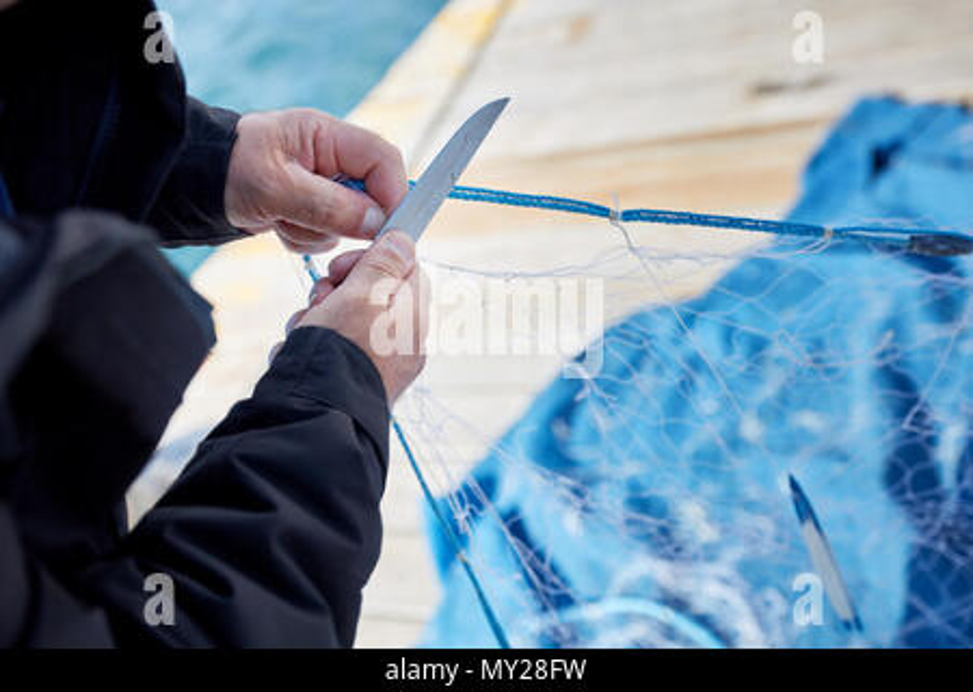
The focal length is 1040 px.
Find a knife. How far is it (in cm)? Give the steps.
Location: (433, 178)
Endpoints: (314, 280), (509, 100)
Size in pixels = sqrt((509 - 314)^2 + (280 - 100)^2) = 265 px
Physical size ≈ 17.0 cm
Distance = focal length * physical size / size in pixels = 1040 * 17.0 / 265 = 66.7 cm
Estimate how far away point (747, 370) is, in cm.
98.3
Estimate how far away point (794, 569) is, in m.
0.874
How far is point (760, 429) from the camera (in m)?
0.965
